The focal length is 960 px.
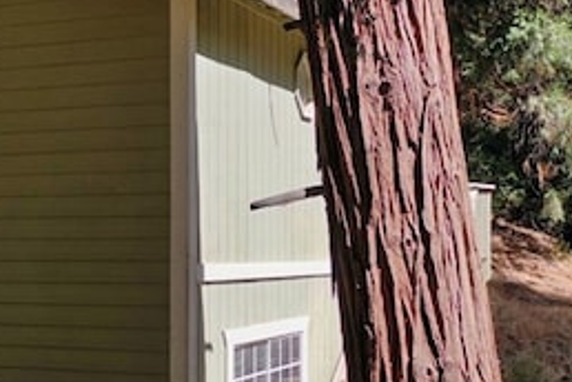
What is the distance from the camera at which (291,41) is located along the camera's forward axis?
8960mm

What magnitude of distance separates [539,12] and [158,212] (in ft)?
35.7

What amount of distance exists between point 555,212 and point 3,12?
489 inches

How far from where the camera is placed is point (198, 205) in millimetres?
6630

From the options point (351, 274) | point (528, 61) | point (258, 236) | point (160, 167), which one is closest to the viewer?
point (351, 274)

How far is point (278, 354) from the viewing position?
8.25m

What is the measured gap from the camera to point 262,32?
818 centimetres

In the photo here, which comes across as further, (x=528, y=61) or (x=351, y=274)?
(x=528, y=61)

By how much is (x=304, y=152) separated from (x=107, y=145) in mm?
2868

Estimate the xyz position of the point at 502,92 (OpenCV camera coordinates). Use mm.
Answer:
(3780, -1716, 17285)

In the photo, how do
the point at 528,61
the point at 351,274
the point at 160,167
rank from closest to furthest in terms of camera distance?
the point at 351,274 → the point at 160,167 → the point at 528,61

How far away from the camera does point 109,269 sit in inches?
264

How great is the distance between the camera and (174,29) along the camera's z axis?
661cm

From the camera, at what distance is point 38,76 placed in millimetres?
6984

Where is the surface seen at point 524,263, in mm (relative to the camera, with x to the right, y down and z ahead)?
(4748, 1457, 19494)

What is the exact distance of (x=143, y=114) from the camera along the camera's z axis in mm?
6683

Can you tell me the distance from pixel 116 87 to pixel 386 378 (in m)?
3.37

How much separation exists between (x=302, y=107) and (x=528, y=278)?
10.8 m

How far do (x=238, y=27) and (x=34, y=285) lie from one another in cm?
254

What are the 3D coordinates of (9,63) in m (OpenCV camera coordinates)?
(-2.04, -0.94, 7.07)

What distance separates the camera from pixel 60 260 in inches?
269

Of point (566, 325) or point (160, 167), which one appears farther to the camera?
point (566, 325)

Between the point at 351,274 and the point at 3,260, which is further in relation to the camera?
the point at 3,260
